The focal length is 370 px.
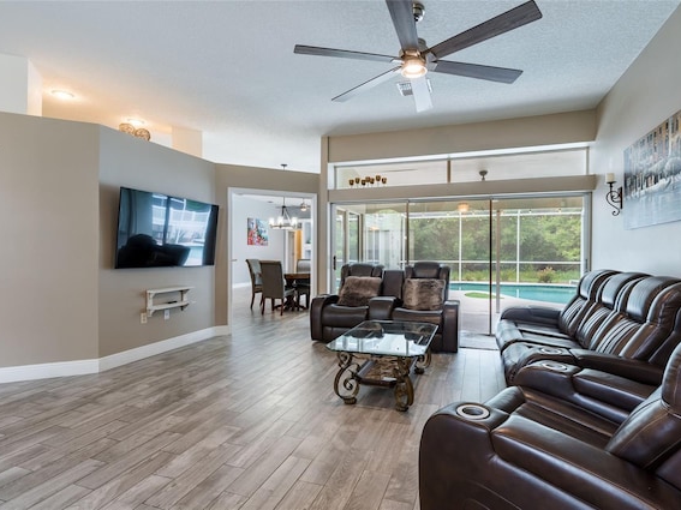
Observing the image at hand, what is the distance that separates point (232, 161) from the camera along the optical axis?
779 centimetres

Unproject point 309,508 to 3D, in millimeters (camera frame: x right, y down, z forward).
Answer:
(-147, 1209, 1749)

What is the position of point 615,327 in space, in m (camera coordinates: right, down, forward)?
(1.88, 0.49, 2.44)

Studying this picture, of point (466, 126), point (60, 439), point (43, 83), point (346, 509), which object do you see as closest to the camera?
point (346, 509)

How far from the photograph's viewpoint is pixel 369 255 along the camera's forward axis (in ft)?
20.4

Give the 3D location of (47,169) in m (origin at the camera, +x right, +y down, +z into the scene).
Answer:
(-2.83, -0.83, 3.62)

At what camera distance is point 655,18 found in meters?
2.77

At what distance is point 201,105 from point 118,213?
5.76ft

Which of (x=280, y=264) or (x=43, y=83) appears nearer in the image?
(x=43, y=83)

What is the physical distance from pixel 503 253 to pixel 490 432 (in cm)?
470

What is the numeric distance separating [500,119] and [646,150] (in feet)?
7.54

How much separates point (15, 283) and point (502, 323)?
475 cm

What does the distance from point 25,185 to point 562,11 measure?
4889 mm

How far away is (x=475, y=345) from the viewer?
187 inches

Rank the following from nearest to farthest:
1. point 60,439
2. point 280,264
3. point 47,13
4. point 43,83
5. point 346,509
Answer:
point 346,509
point 60,439
point 47,13
point 43,83
point 280,264

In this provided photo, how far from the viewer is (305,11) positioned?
111 inches

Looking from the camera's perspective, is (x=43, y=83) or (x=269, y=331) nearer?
(x=43, y=83)

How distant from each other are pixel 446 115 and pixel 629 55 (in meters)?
2.03

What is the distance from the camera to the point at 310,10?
9.17ft

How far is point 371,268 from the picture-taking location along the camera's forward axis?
5376 mm

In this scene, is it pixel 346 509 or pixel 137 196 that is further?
pixel 137 196

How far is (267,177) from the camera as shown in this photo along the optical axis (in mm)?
5719

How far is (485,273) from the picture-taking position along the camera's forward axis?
5.51 m
